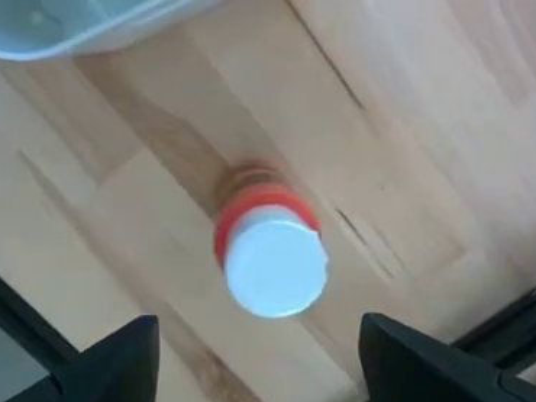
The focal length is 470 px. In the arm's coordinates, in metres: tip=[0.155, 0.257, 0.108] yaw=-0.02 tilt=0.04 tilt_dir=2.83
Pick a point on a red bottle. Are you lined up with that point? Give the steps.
Red bottle: pixel (268, 259)
Going straight down, the gripper lands at: (269, 306)
Error right in the image ≈ 0.000 m
Error up in the image ≈ 0.013 m
Image right, in the arm's axes = (cos(yaw), sin(yaw)) = (cos(-0.02), sin(-0.02)) = (1.000, -0.020)
Image up, in the arm's axes = (-sin(yaw), cos(yaw)) = (0.020, 1.000)
Move = error right * image right + error up * image up = 0.000 * (1.000, -0.020) + 0.013 * (0.020, 1.000) = (0.000, 0.013) m
New position = tip + move = (0.155, 0.257) + (0.000, 0.013) = (0.155, 0.270) m
Distance to move = sqrt(0.000^2 + 0.013^2) = 0.013 m
Lined up (within 0.02 m)? 0.013 < 0.02, so yes
